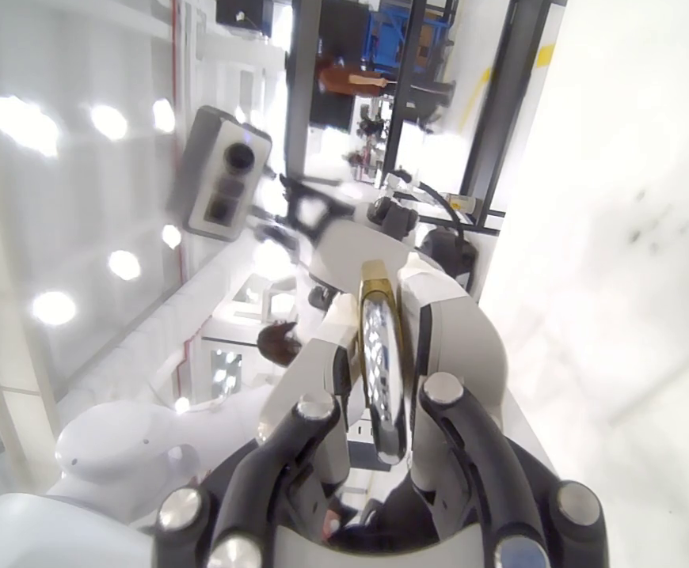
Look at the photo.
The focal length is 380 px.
### Has pixel (111, 27) got more than 300cm of space between it and the camera? Answer in JSON.
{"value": true}

### Which is the far one, pixel (565, 81) or pixel (546, 6)? Answer in JSON.
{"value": "pixel (546, 6)"}

### I'd like the distance from the camera to pixel (145, 264). Measure in cm. Answer in JSON.
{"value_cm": 512}

### Is distance camera to pixel (523, 415) smaller than 100cm? Answer in JSON.
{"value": true}

### What's the depth to pixel (132, 162) in cm? Answer in JSON.
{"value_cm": 474}

### What's the distance between pixel (523, 415) and pixel (145, 264) in cm? Answer in JSON.
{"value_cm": 546}

### How far is pixel (132, 162) located from pixel (119, 135) in cm? Answer in JSON.
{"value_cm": 33}

### In this picture, how far from the camera is pixel (119, 135) in cm? Answer in JSON.
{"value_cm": 450}

